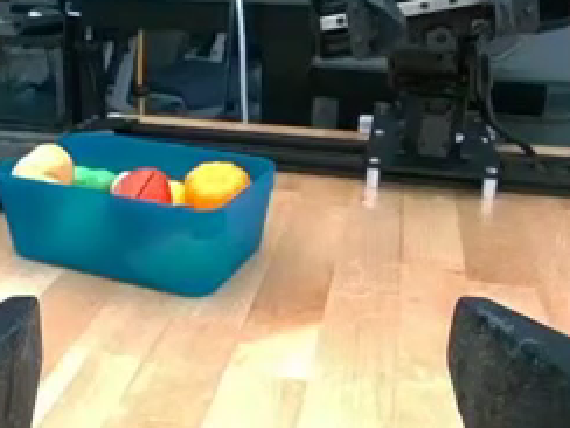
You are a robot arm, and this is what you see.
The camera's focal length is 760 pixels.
what depth is pixel (x=349, y=293) at
A: 530 mm
B: 179 mm
C: 308 mm
D: 913 mm
A: 530 mm
What depth does the camera see pixel (x=328, y=302) at?
A: 901 mm
B: 513 mm
B: 513 mm
Quick one: pixel (x=335, y=349) or pixel (x=412, y=258), which is farther out from the camera?
A: pixel (x=412, y=258)
B: pixel (x=335, y=349)
A: pixel (x=412, y=258)
